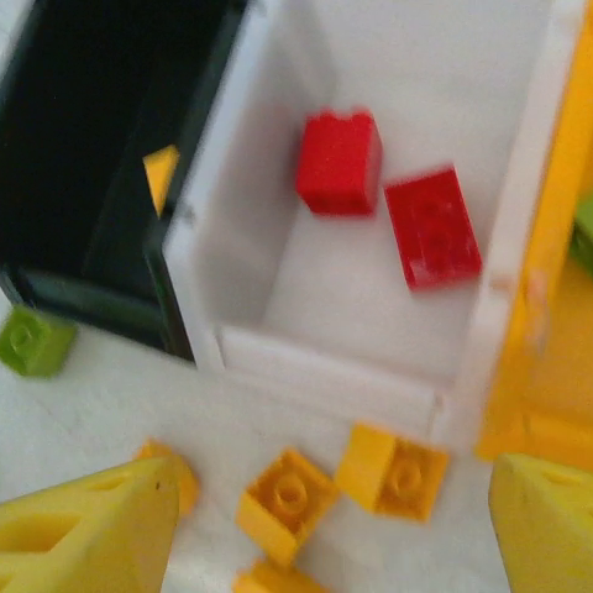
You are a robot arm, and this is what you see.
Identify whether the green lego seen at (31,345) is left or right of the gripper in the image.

left

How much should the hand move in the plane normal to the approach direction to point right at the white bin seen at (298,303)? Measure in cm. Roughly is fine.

left by 2 centimeters, then down by 4 centimeters

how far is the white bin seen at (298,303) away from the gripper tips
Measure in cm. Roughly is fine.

about 15 centimeters

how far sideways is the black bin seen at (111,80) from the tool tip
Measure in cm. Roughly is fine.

left by 12 centimeters

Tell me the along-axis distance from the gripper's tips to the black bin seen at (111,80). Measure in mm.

about 229 millimeters

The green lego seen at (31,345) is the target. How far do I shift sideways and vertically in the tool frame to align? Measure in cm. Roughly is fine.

left by 16 centimeters, then down by 7 centimeters

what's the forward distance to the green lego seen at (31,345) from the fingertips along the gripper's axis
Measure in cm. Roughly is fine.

about 15 centimeters

